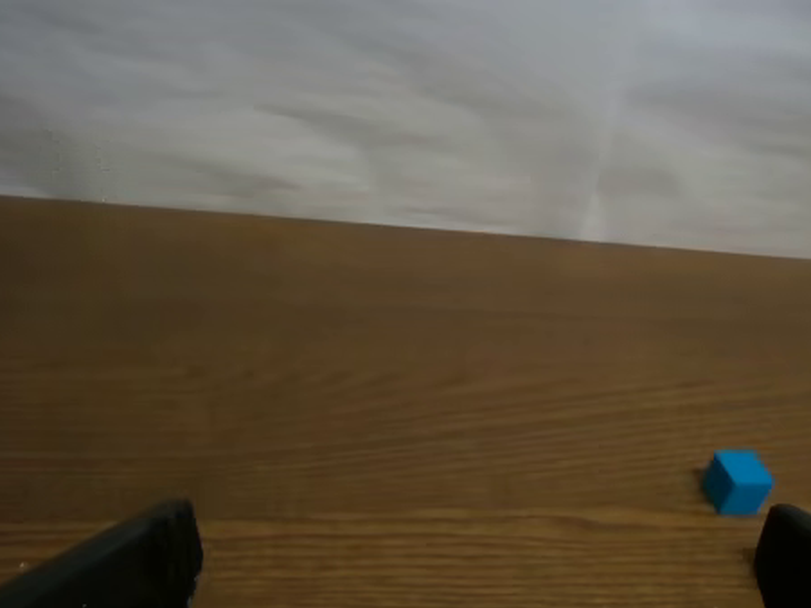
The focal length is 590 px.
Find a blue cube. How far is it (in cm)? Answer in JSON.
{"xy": [738, 479], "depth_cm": 33.9}
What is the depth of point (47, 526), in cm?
27.7
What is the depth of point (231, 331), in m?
0.428
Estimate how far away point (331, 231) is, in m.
0.602
